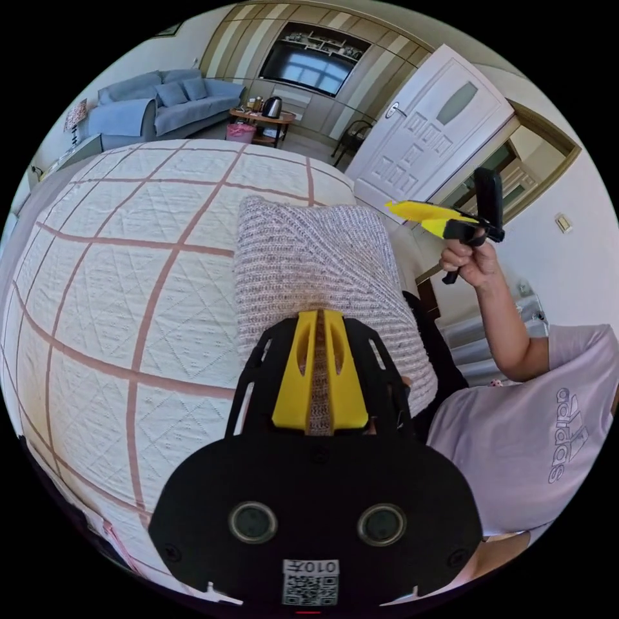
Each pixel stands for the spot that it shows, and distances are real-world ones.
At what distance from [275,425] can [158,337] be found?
0.690 feet

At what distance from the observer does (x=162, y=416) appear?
145 mm

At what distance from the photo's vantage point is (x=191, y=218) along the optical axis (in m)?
0.251

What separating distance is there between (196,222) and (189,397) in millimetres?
275

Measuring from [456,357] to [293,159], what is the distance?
1.373 metres

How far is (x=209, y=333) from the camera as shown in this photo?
0.203 metres

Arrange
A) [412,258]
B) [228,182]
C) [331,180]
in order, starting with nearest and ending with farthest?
[228,182], [331,180], [412,258]

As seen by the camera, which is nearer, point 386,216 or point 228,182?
point 228,182

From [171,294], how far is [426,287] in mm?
1785

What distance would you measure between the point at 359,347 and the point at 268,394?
5.2 centimetres

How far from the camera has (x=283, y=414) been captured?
6.4cm

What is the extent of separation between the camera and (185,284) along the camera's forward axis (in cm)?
21.2

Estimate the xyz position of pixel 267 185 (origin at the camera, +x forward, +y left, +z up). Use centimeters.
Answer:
(34.3, 9.8, 29.8)

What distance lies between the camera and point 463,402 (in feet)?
1.086

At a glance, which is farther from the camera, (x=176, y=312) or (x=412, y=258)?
(x=412, y=258)

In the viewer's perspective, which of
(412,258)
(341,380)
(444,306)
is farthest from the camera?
(412,258)

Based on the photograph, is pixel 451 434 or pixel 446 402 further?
pixel 446 402

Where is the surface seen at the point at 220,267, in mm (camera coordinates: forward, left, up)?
(240, 131, 70)

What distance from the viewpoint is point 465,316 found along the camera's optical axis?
967 millimetres

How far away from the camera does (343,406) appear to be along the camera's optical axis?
6.7 cm

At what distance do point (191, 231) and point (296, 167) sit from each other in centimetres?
36.2

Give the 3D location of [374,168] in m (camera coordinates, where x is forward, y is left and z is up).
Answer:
(1.457, -0.674, 1.549)

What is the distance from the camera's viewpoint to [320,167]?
1.504 ft
